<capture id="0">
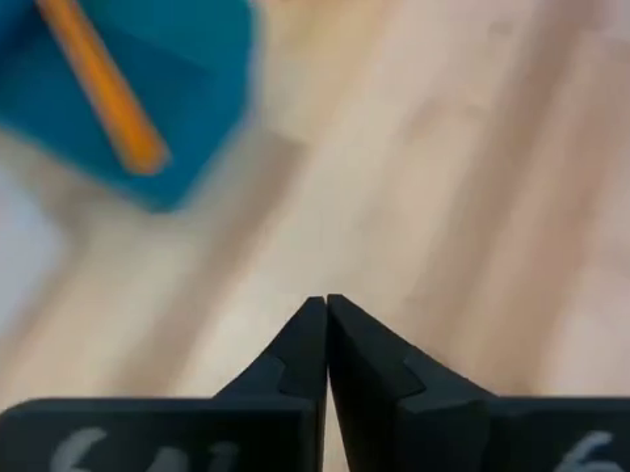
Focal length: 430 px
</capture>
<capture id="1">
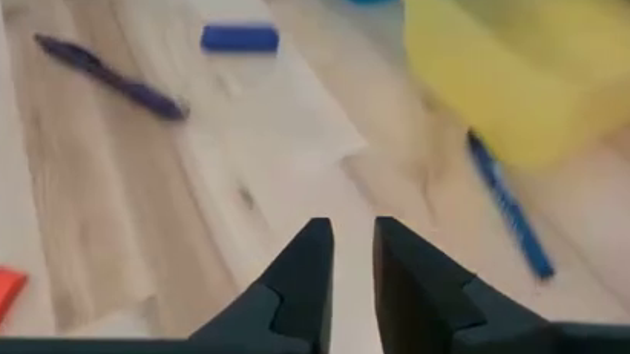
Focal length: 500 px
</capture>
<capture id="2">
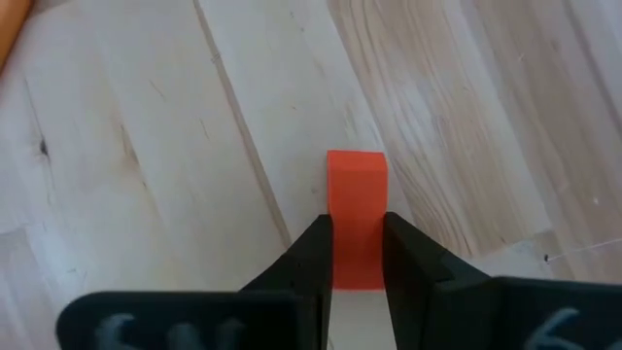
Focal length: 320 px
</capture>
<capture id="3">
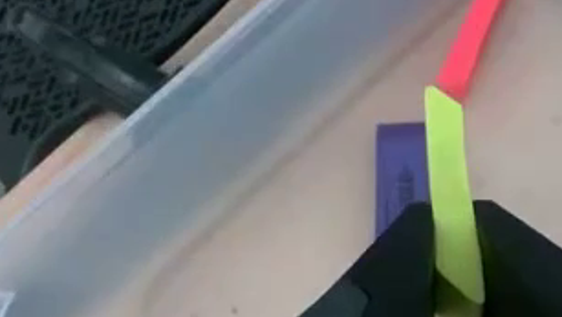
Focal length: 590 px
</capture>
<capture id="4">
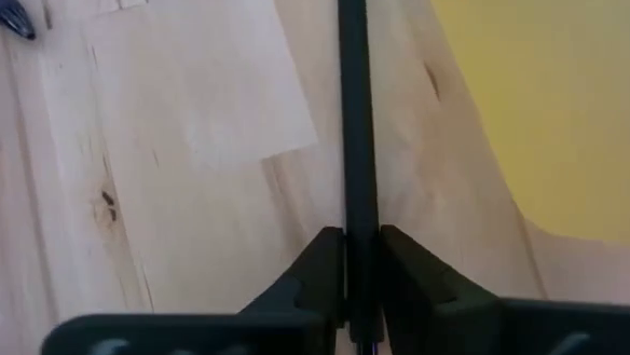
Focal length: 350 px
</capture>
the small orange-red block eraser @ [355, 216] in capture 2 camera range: 10 cm
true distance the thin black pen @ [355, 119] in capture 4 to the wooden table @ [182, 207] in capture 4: 6 cm
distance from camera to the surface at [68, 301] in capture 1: 23 cm
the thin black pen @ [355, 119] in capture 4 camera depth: 11 cm
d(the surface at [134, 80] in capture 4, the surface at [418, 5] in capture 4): 10 cm
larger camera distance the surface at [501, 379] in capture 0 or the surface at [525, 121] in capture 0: The surface at [525, 121] in capture 0
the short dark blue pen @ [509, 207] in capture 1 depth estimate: 26 cm
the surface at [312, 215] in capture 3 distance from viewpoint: 18 cm
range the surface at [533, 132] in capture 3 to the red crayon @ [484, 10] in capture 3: 4 cm
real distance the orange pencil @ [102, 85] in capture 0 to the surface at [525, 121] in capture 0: 28 cm
